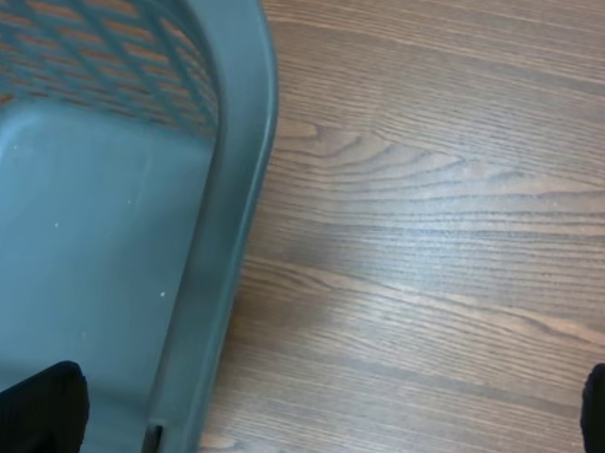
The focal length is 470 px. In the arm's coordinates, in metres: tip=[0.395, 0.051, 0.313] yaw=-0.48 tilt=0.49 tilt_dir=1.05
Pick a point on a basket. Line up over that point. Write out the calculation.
Basket: at (70, 93)
Where the gripper would land: (319, 275)
Error right in the image ~ -0.199 m
Error up in the image ~ 0.144 m
Image right, in the arm's axes = (cos(yaw), sin(yaw)) = (cos(-0.48), sin(-0.48)) = (0.887, -0.462)
Image up, in the arm's axes = (-sin(yaw), cos(yaw)) = (0.462, 0.887)
Move = error right * image right + error up * image up = -0.199 * (0.887, -0.462) + 0.144 * (0.462, 0.887) = (-0.110, 0.220) m
Goal = tip + move = (0.395, 0.051) + (-0.110, 0.220) = (0.285, 0.271) m
Length of the move = sqrt((-0.110)**2 + 0.220**2) = 0.246 m
Lined up to begin with (within 0.02 m)? 0.246 >= 0.02, so no
